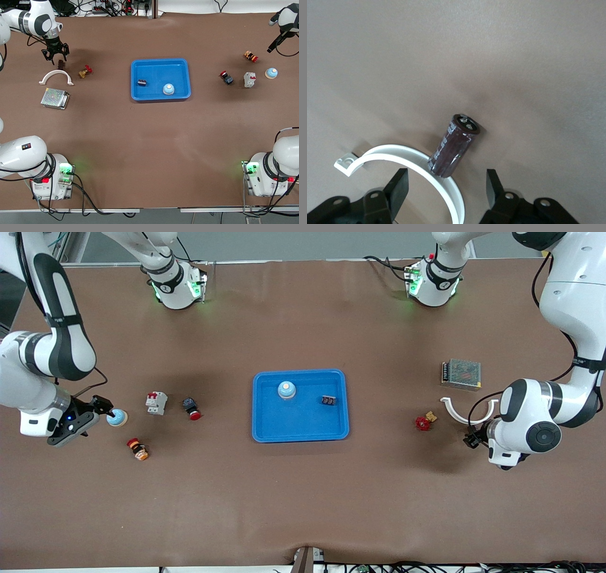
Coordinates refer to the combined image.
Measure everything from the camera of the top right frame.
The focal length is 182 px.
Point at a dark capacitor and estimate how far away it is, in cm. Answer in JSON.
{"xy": [453, 145], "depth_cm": 16.6}
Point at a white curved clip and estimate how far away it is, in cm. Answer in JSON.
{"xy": [417, 161], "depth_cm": 19.8}
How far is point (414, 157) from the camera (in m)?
0.20
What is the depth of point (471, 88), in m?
0.17
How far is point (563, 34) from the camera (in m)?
0.14
